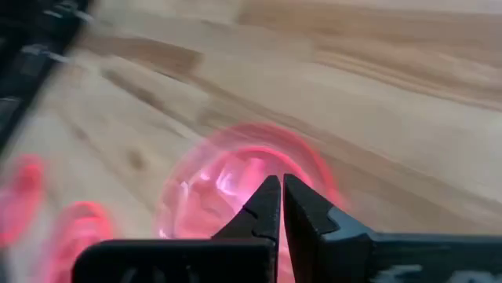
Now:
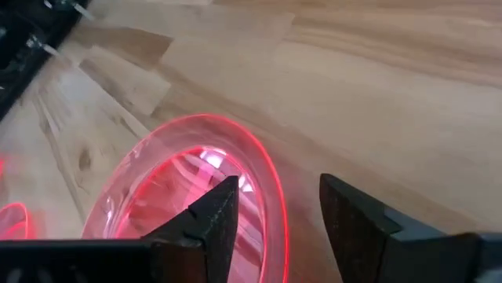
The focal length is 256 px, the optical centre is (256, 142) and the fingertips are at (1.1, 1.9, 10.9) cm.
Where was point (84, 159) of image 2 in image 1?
[135, 161]
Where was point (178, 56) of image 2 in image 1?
[211, 70]
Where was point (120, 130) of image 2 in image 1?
[169, 135]
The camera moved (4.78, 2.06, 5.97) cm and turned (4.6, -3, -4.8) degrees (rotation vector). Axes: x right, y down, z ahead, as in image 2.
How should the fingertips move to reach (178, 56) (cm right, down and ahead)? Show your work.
Match in image 1: (211, 70)
Lens distortion: small
With the camera's turn undone = (211, 70) rotated by (-4.6, 3, 4.8) degrees = (231, 89)
Shift in x = 231 - 178 = 53 px
Pixels from centre = 231 - 256 = -25 px
Depth = (focal length * move right - pixels from centre * move ahead) / shift = (256 * 4.78 - (-25) * 5.97) / 53 = (1223.68 - (-149.25)) / 53 = 1372.93 / 53 = 25.9 cm
Right of the camera = (x - centre x) * depth / focal length = (178 - 256) * 25.9 / 256 = -7.9 cm
Down from the camera = (y - centre y) * depth / focal length = (56 - 142) * 25.9 / 256 = -8.7 cm
Offset = (right, down, depth) - fingertips = (-7.9, -8.7, 25.9) - (1.1, 1.9, 10.9) = (-9.0, -10.6, 15.0) cm
Would closing now pinch that exact spot? no
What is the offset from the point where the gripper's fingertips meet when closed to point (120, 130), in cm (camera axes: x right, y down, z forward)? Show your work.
Match in image 1: (169, 135)
Lens distortion: small
With the camera's turn undone = (169, 135) rotated by (-4.6, 3, 4.8) degrees = (184, 149)
Shift in x = 184 - 120 = 64 px
Pixels from centre = 184 - 256 = -72 px
Depth = (focal length * move right - pixels from centre * move ahead) / shift = (256 * 4.78 - (-72) * 5.97) / 64 = (1223.68 - (-429.84)) / 64 = 1653.52 / 64 = 25.8 cm
Right of the camera ~ -13.9 cm
Down from the camera ~ -1.2 cm
Offset = (right, down, depth) - fingertips = (-13.9, -1.2, 25.8) - (1.1, 1.9, 10.9) = (-15.0, -3.1, 14.9) cm
Would closing now pinch that exact spot? no
